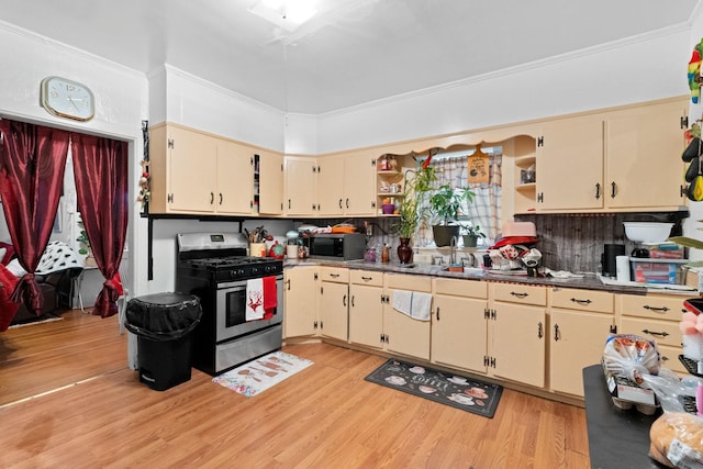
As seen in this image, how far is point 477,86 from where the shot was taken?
3252 mm

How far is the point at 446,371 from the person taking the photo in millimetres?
3076

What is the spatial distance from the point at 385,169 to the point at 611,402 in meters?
3.20

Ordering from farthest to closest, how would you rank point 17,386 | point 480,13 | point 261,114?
point 261,114 > point 17,386 > point 480,13

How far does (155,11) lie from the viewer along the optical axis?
2.29 m

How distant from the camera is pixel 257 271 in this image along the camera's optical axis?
3.33m

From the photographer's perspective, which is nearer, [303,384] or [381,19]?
[381,19]

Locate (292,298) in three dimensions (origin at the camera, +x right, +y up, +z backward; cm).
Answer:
(-65, -70, -370)

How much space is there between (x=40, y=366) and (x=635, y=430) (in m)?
4.35

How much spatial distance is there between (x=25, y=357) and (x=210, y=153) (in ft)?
8.95

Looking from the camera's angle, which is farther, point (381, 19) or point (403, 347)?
point (403, 347)

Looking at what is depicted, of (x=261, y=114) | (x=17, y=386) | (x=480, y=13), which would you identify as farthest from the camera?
(x=261, y=114)

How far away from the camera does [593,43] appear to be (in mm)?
2656

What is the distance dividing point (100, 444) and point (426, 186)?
11.3ft

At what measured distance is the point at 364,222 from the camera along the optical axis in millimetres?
4223

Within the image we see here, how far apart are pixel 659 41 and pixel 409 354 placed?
321 centimetres

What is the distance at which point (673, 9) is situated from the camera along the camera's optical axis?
7.40 feet

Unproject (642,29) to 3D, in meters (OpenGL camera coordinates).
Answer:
(2.15, 1.52, -2.48)

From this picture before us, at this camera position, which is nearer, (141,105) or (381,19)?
(381,19)

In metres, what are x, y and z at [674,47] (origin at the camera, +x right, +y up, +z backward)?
(2.38, 1.38, -2.47)

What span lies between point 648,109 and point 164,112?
4.01 meters

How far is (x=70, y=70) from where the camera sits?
9.12 ft

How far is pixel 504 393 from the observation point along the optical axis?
2.73 metres
